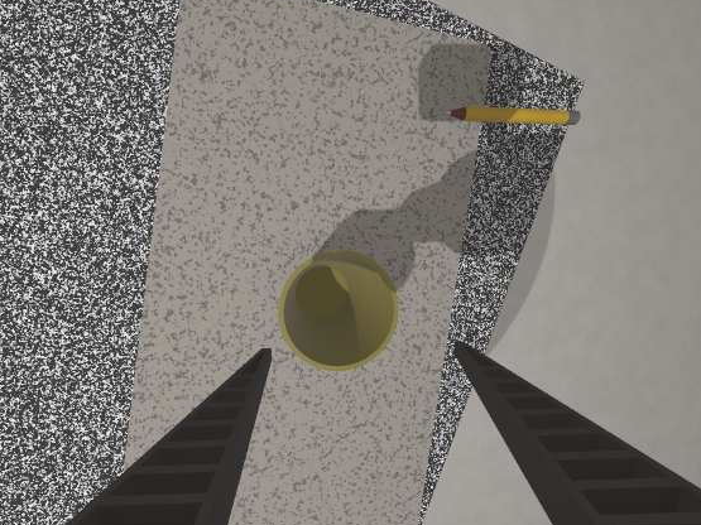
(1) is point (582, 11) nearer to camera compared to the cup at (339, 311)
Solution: no
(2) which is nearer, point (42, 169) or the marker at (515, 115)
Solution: point (42, 169)
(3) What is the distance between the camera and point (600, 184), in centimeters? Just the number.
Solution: 108.8
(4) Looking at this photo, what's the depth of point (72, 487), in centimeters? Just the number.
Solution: 26.9
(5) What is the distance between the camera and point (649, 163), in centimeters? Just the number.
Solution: 111.8
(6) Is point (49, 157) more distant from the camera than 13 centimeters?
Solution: yes
